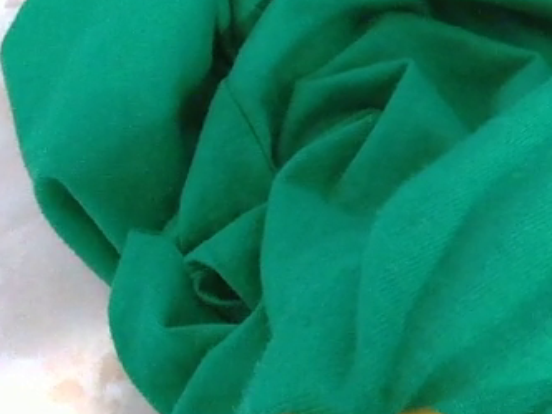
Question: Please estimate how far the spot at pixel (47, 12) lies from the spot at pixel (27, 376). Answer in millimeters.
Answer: About 102 millimeters, straight-line.

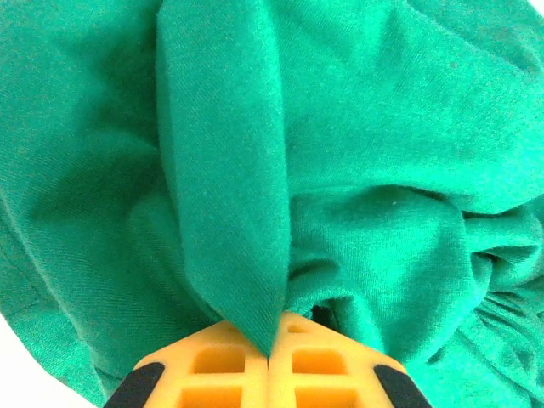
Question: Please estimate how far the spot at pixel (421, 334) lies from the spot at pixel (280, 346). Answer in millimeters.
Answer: About 57 millimeters, straight-line.

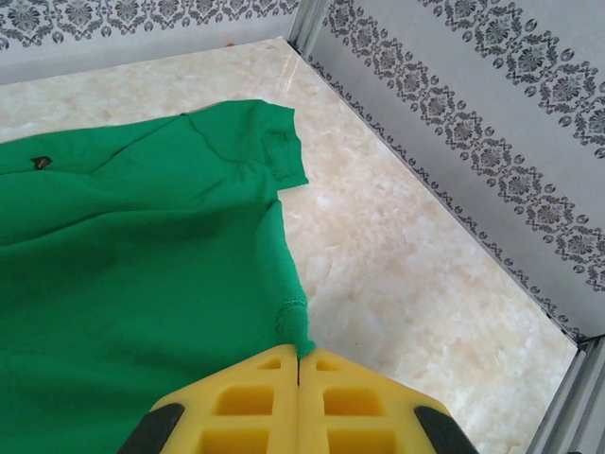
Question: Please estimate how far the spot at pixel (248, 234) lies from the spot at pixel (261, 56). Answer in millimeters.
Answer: About 377 millimeters, straight-line.

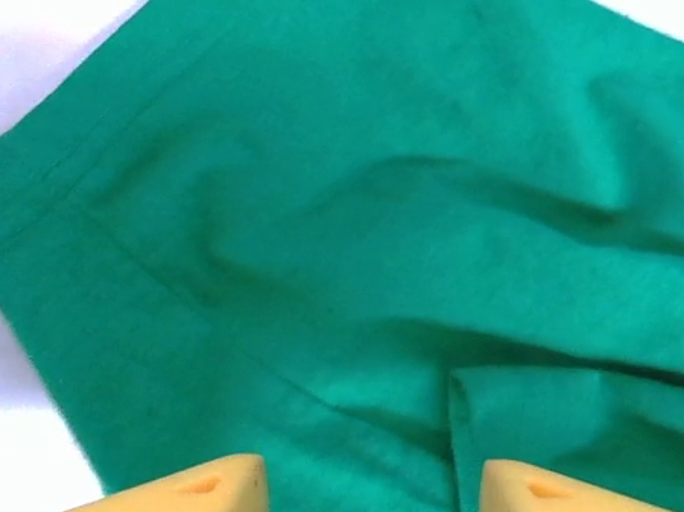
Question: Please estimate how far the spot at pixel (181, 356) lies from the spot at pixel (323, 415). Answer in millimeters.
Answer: About 38 millimeters, straight-line.

